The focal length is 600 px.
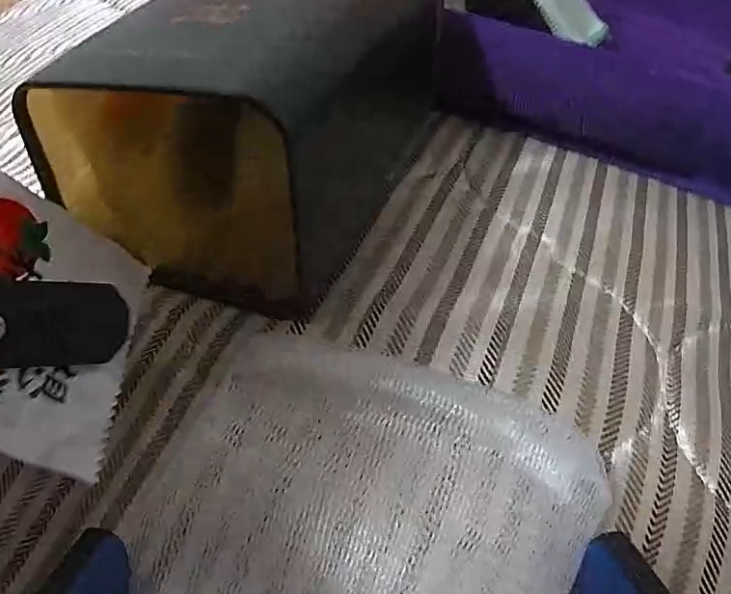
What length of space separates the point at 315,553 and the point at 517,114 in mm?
166

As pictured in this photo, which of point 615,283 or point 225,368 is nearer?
point 225,368

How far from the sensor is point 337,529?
4.49 inches

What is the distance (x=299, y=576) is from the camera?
107 millimetres

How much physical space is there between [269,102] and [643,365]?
0.111m

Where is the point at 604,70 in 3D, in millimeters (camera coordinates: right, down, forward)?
(82, -81, 185)

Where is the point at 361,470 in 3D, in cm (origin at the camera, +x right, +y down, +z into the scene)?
(-0.1, 3.7, 12.3)

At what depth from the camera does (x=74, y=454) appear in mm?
119

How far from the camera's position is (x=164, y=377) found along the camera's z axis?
13.9 cm

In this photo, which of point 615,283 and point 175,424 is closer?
point 175,424

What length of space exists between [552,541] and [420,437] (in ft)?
0.122

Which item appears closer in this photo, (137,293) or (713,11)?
(137,293)

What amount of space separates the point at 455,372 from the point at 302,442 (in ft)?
0.133

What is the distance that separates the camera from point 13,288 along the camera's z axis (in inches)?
4.16

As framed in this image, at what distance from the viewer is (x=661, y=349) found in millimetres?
147

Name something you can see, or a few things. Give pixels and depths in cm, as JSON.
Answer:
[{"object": "translucent foam roll", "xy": [341, 536], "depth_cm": 11.3}]

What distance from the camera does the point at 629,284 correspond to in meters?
0.163

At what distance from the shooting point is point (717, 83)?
0.255 m
